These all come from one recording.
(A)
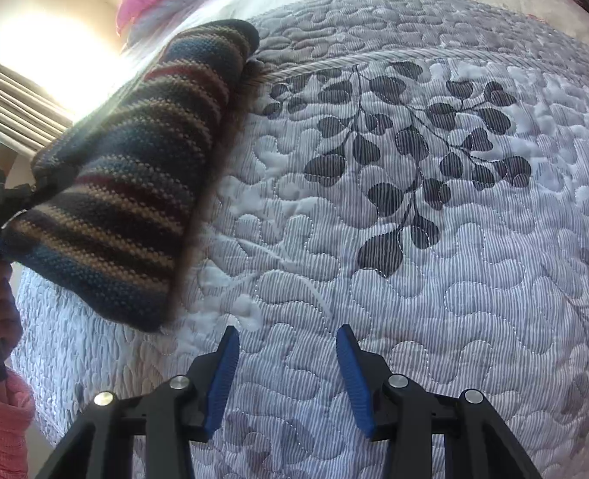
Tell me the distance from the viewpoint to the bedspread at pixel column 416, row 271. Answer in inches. Around 4.7 inches
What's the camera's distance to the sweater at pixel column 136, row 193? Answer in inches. Around 5.6 inches
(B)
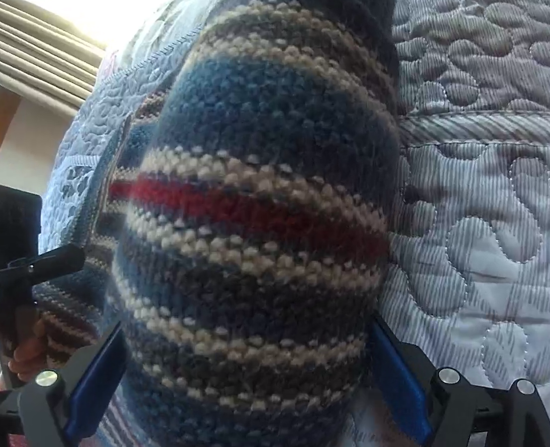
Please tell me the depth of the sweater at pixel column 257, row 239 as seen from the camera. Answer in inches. Around 3.1 inches
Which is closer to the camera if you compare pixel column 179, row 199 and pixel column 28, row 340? Pixel column 179, row 199
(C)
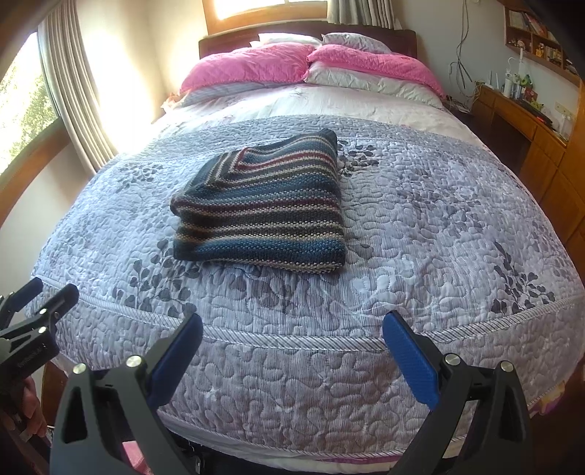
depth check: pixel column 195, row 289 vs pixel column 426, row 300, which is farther Pixel column 195, row 289
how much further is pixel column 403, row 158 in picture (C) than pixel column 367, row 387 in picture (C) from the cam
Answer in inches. Around 9.5 inches
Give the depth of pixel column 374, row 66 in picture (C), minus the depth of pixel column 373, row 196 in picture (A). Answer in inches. 23.6 inches
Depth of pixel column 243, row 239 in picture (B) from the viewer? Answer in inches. Around 3.1 inches
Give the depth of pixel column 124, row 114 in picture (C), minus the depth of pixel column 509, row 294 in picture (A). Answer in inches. 43.3 inches
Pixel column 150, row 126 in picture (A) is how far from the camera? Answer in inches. Around 5.8 inches
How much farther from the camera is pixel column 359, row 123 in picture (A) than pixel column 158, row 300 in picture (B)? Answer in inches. 3.1 inches
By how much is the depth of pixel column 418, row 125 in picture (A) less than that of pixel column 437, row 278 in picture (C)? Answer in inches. 4.6 inches
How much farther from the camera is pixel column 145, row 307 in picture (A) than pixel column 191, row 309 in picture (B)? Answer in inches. 2.8 inches
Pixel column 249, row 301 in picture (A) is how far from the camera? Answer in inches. Around 5.5 inches
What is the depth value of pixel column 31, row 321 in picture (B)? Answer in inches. Around 7.4 inches
